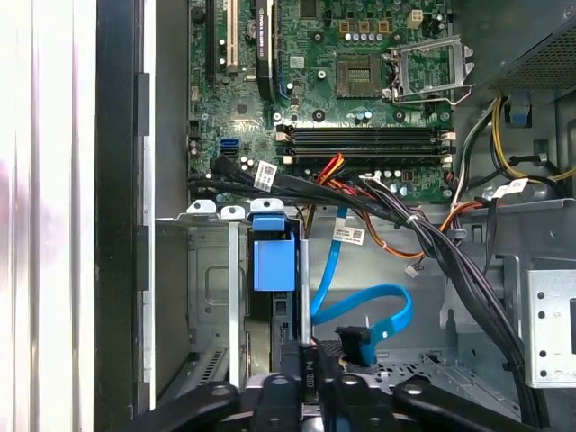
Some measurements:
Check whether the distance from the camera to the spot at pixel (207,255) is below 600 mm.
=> Yep
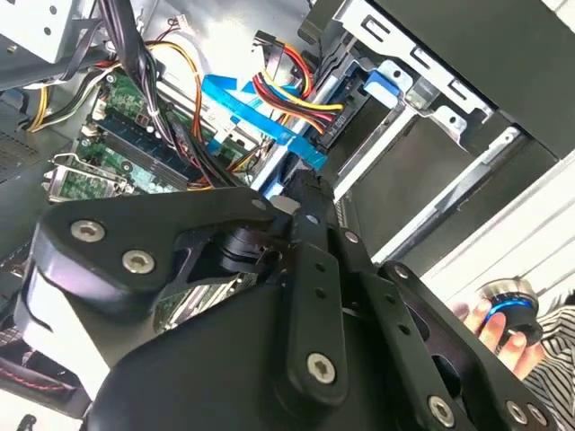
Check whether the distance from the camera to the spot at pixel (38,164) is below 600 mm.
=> Yep
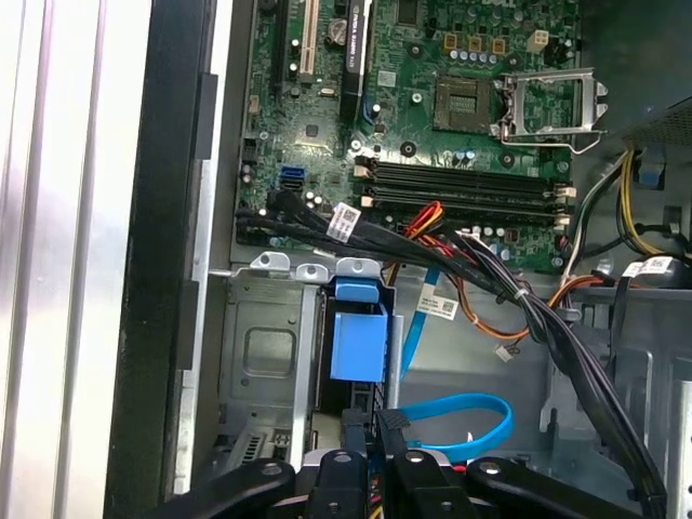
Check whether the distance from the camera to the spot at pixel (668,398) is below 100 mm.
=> Nope
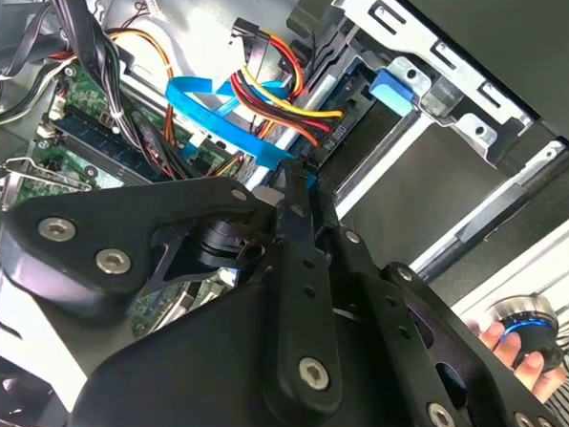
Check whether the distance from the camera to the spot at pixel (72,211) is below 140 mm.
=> Yep
